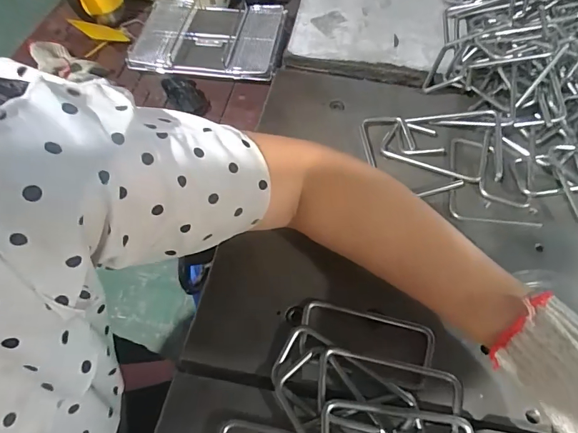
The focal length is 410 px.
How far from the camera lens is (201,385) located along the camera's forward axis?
1.035 feet

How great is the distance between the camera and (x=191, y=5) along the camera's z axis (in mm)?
969

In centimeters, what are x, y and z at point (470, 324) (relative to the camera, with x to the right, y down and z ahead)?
(11.7, 6.9, 26.1)

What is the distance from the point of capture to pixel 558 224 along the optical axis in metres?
0.386

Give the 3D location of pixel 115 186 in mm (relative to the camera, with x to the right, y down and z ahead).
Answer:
(-95, -16, 226)

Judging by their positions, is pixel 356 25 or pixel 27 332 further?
pixel 356 25

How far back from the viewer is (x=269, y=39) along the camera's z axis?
905 millimetres

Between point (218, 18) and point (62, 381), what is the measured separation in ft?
3.031

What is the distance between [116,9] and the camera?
0.974 meters

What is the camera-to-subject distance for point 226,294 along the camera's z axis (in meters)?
0.356

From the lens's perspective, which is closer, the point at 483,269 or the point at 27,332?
the point at 27,332

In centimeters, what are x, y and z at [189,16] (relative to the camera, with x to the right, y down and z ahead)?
(-23.9, -48.4, 97.5)

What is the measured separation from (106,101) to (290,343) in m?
0.213

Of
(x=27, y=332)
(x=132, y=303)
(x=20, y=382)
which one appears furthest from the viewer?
(x=132, y=303)

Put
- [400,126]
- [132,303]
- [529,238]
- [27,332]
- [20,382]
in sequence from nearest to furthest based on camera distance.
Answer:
[27,332]
[20,382]
[529,238]
[400,126]
[132,303]

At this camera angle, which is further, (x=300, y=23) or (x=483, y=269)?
(x=300, y=23)

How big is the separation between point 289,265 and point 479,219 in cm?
19.0

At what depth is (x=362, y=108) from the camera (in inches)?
18.29

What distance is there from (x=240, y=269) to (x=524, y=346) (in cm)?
22.4

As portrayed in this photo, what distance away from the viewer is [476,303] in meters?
0.254

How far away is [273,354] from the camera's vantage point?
1.069 ft

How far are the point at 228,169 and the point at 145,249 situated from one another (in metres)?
0.076

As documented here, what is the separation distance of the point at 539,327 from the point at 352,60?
0.389 metres
